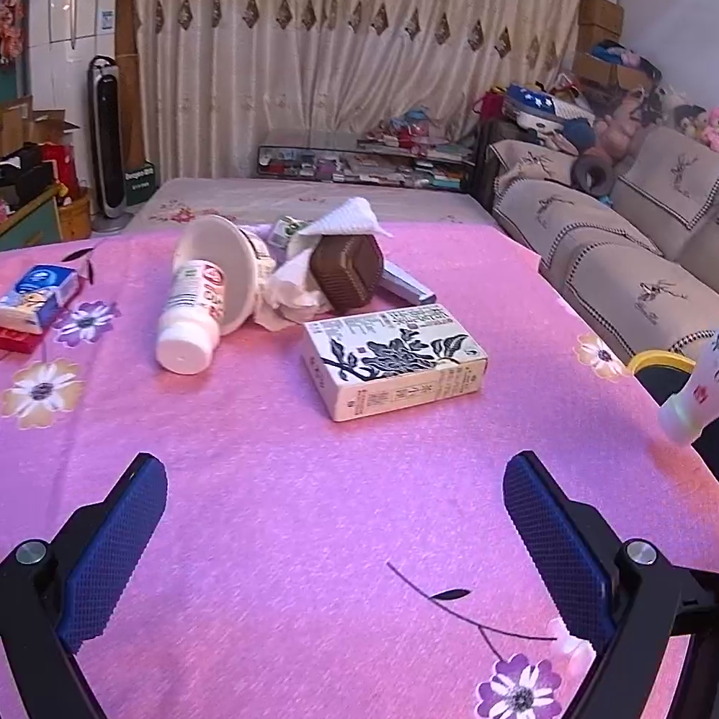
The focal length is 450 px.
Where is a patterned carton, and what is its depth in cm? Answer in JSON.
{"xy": [395, 364], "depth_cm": 28.4}
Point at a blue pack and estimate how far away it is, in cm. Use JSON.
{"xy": [35, 296], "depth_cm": 32.0}
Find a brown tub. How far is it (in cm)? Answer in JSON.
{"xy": [345, 271], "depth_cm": 33.9}
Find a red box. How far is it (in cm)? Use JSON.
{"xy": [6, 339], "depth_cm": 30.0}
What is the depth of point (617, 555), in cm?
6.4
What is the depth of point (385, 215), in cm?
202.1
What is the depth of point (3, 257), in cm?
38.2
